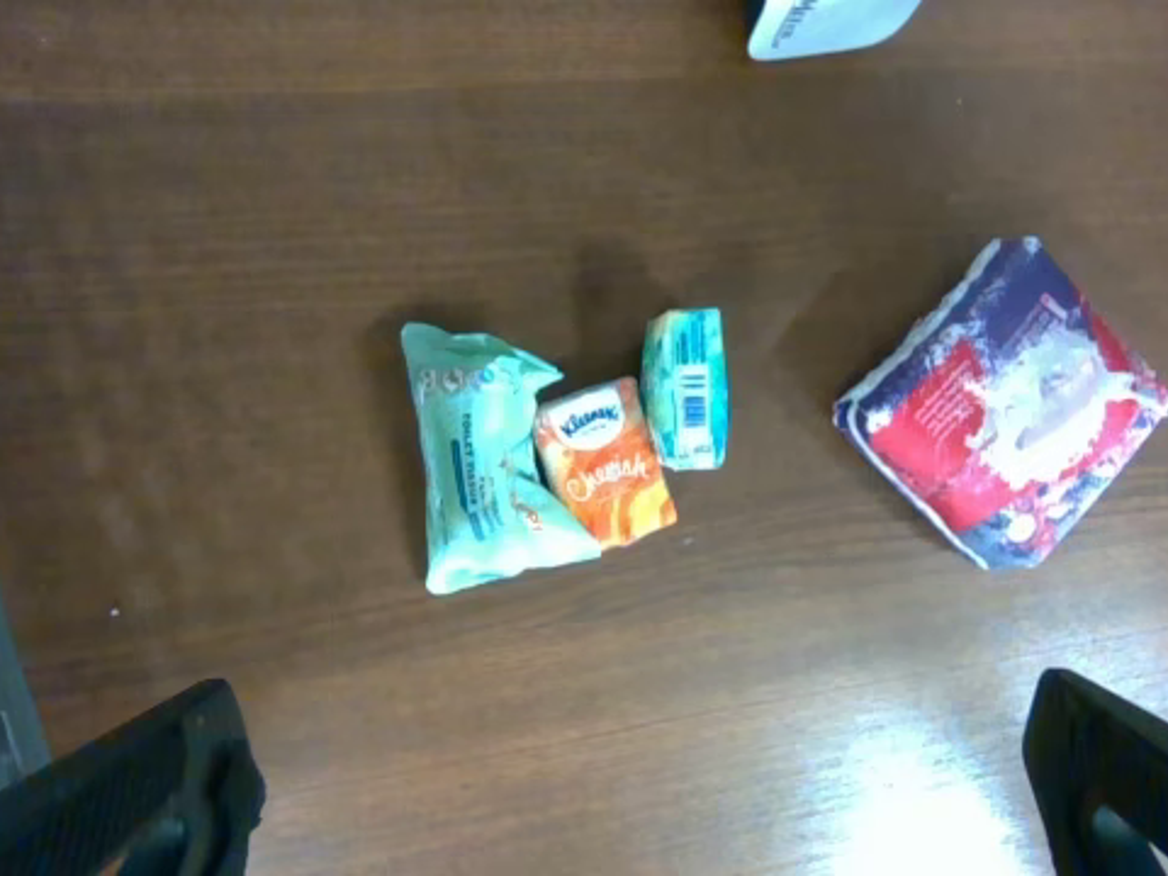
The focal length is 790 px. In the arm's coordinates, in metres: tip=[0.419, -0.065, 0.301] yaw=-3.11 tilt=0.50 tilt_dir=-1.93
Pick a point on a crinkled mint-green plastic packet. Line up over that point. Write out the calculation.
Crinkled mint-green plastic packet: pixel (502, 526)
Spot straight below the gripper: (521, 516)
Offset right in the image: about -0.009 m
Offset up in the image: about -0.005 m
Image right, in the arm's axes = (cos(yaw), sin(yaw)) = (cos(-3.11), sin(-3.11)) = (-1.000, -0.032)
Image up, in the arm's axes = (-sin(yaw), cos(yaw)) = (0.032, -1.000)
Move = offset right * image right + offset up * image up = -0.009 * (-1.000, -0.032) + (-0.005) * (0.032, -1.000) = (0.009, 0.005) m
New position = tip + move = (0.419, -0.065) + (0.009, 0.005) = (0.428, -0.060) m
Length of the move = sqrt(0.009^2 + 0.005^2) = 0.010 m
Lined up before the move (within 0.02 m)? 0.010 < 0.02, so yes
